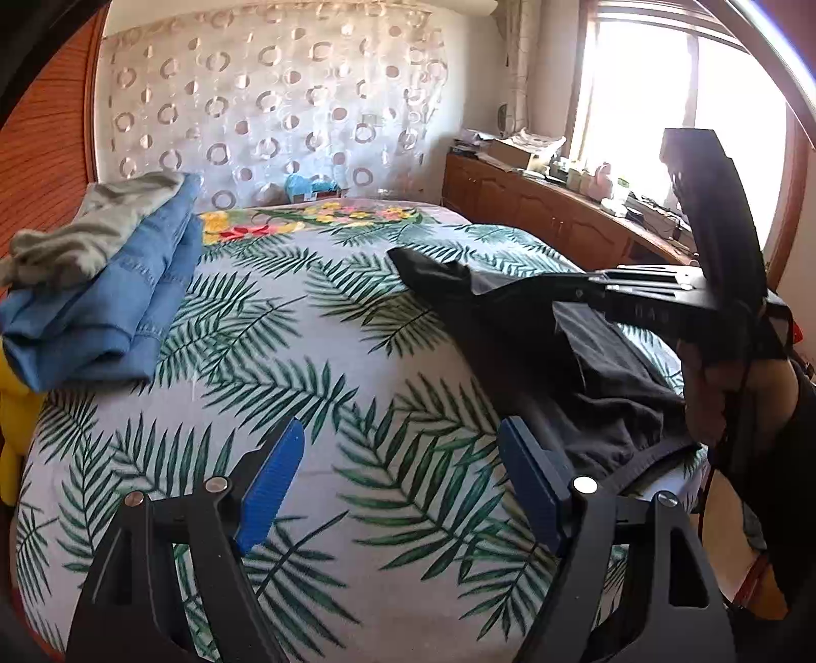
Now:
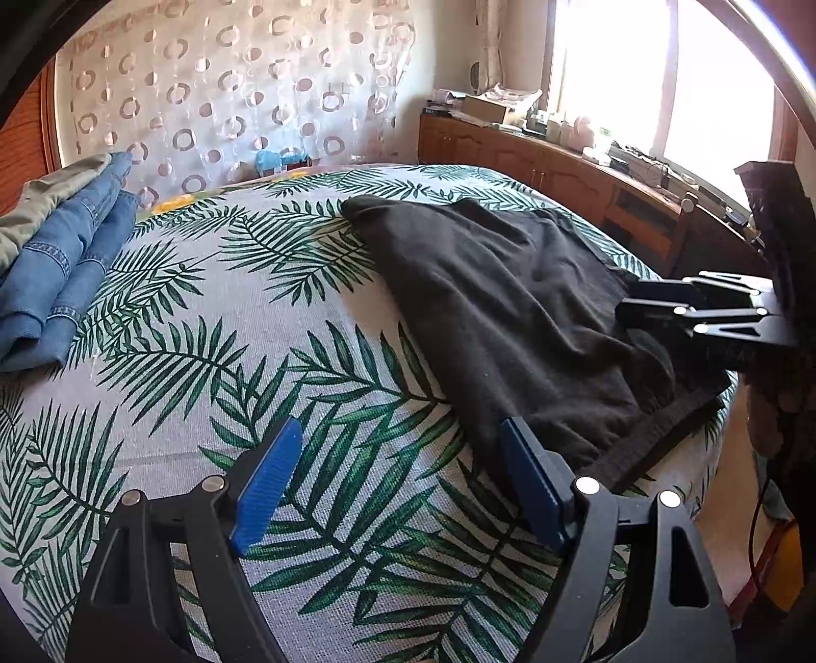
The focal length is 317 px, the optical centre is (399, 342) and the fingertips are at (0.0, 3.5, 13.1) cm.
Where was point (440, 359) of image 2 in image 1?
[503, 407]
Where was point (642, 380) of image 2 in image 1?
[638, 427]
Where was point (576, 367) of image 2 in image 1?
[593, 417]
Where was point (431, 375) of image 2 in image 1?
[496, 417]
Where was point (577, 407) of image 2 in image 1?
[593, 444]
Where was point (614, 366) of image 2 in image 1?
[619, 419]
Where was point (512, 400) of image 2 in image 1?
[553, 436]
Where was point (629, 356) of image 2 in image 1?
[630, 411]
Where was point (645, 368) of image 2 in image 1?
[641, 419]
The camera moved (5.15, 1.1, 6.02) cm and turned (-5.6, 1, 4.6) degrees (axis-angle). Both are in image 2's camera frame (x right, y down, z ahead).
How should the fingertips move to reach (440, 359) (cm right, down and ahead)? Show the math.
In image 1: (503, 407)
Lens distortion: too large to triangulate
Depth ≈ 15.3 cm
Right of the camera = (x - centre x) · depth / focal length = (440 - 399) · 15.3 / 317 = 2.0 cm
Down from the camera = (y - centre y) · depth / focal length = (359 - 342) · 15.3 / 317 = 0.8 cm
From the fingertips = (right, down, depth) - fingertips = (2.0, 0.8, 15.3) - (0.0, 3.5, 13.1) = (2.0, -2.7, 2.2) cm
Between the fingers? no
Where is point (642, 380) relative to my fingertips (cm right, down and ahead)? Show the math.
In image 1: (638, 427)
Lens distortion: too large to triangulate
Depth ≈ 13.7 cm
Right of the camera ≈ 13.5 cm
Down from the camera ≈ 2.1 cm
From the fingertips = (right, down, depth) - fingertips = (13.5, 2.1, 13.7) - (0.0, 3.5, 13.1) = (13.5, -1.4, 0.6) cm
Between the fingers? no
